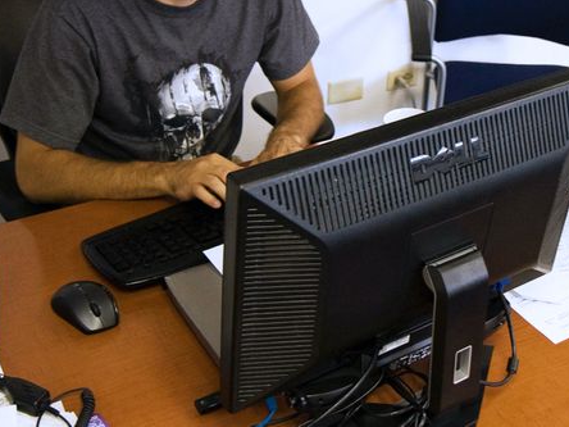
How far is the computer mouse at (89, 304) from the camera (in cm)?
128.4
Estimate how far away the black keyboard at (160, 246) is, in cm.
141.6
